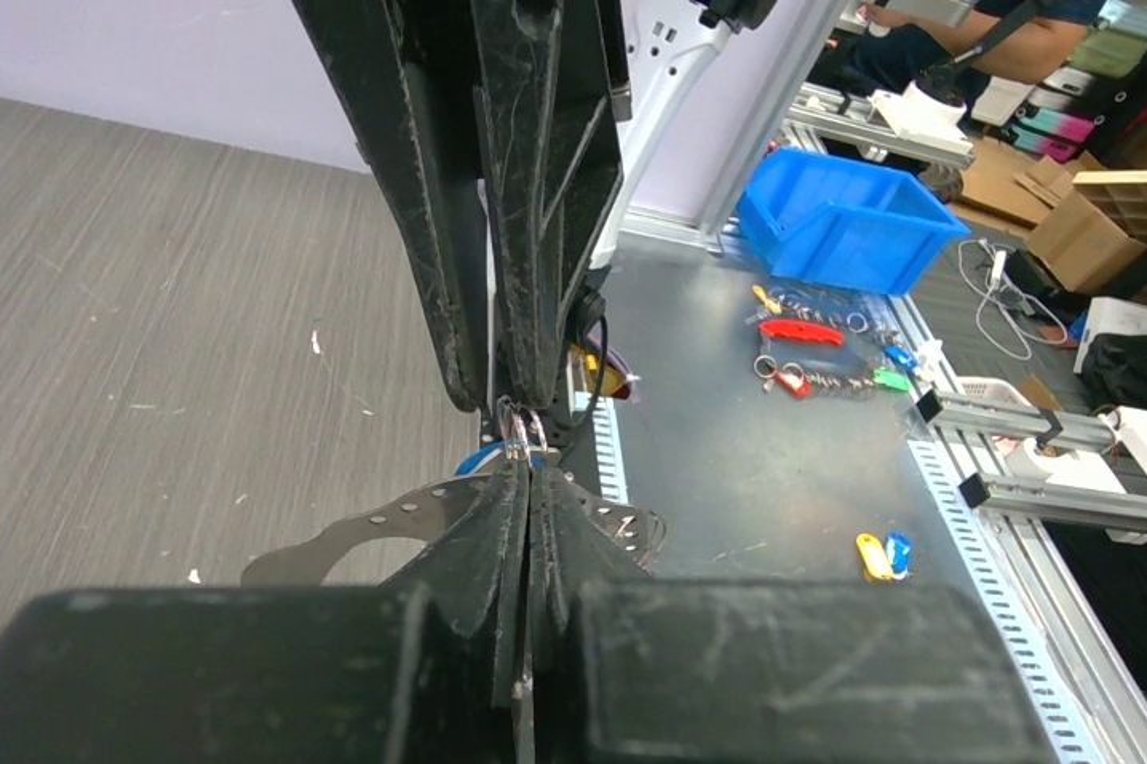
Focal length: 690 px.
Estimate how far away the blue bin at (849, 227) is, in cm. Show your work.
True size ≈ 25.6 cm
Opposite edges: (740, 203), (946, 243)
Apparent size = √((946 − 740)² + (243 − 203)²) = 210 px
Depth = focal length × true size ÷ apparent size = 690 × 25.6 ÷ 210 = 84.1 cm
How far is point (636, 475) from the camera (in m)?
0.614
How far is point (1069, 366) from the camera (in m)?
2.602
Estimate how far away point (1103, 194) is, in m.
2.835
